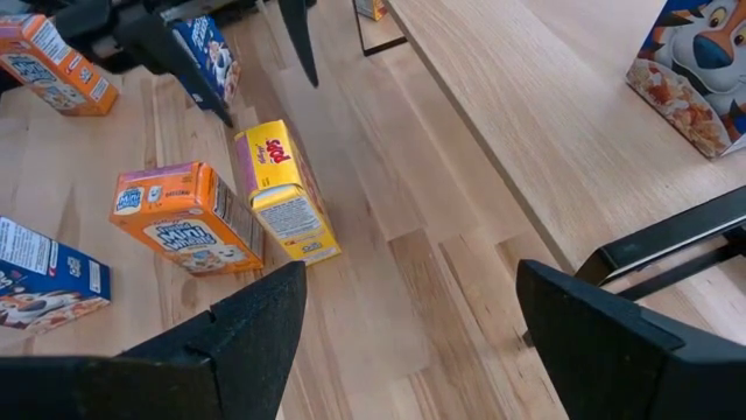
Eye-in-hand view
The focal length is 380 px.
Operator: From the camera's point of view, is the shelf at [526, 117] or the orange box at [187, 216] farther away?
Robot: the orange box
